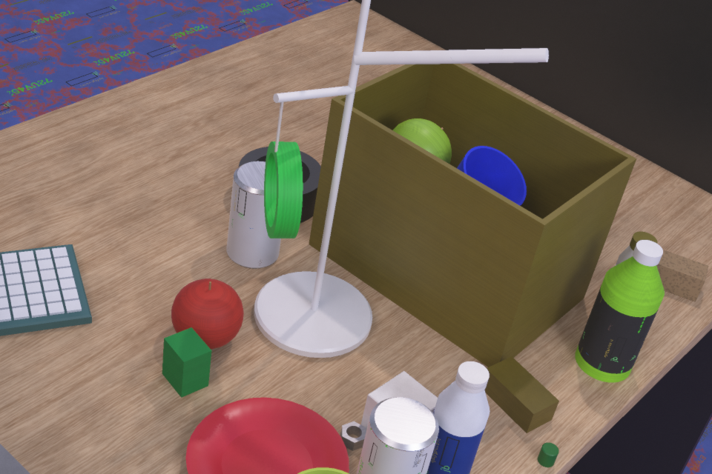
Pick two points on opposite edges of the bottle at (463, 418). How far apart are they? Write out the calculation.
Physical size: about 4.9 cm
Edge pixels: (435, 416), (486, 421)
Size in the image = sqrt((486 - 435)^2 + (421 - 416)^2) = 51 px
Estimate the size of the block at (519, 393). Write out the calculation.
Physical size: about 8.7 cm
Edge pixels: (491, 365), (547, 422)
Size in the image = sqrt((547 - 491)^2 + (422 - 365)^2) = 80 px
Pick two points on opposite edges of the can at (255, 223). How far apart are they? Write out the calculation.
Physical size: about 13.3 cm
Edge pixels: (251, 268), (261, 161)
Size in the image = sqrt((261 - 251)^2 + (268 - 161)^2) = 107 px
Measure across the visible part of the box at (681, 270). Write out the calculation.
Physical size: about 5.0 cm
Edge pixels: (673, 293), (686, 257)
Size in the image = sqrt((686 - 673)^2 + (293 - 257)^2) = 38 px
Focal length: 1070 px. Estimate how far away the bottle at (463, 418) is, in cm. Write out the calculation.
Distance from the camera = focal length * physical size / size in the image = 1070 * 4.9 / 51 = 102.8 cm
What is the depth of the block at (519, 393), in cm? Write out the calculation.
Distance from the camera = focal length * physical size / size in the image = 1070 * 8.7 / 80 = 116.4 cm
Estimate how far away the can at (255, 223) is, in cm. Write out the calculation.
Distance from the camera = focal length * physical size / size in the image = 1070 * 13.3 / 107 = 133.0 cm
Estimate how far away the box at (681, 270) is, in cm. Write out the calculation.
Distance from the camera = focal length * physical size / size in the image = 1070 * 5.0 / 38 = 140.8 cm
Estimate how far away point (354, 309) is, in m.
1.28
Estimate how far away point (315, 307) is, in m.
1.26
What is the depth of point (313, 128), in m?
1.60
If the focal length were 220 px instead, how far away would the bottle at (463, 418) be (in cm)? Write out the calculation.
Distance from the camera = focal length * physical size / size in the image = 220 * 4.9 / 51 = 21.1 cm
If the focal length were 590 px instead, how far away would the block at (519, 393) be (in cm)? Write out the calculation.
Distance from the camera = focal length * physical size / size in the image = 590 * 8.7 / 80 = 64.2 cm
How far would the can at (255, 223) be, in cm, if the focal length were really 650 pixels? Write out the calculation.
Distance from the camera = focal length * physical size / size in the image = 650 * 13.3 / 107 = 80.8 cm
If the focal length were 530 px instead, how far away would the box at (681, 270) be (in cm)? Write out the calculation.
Distance from the camera = focal length * physical size / size in the image = 530 * 5.0 / 38 = 69.7 cm
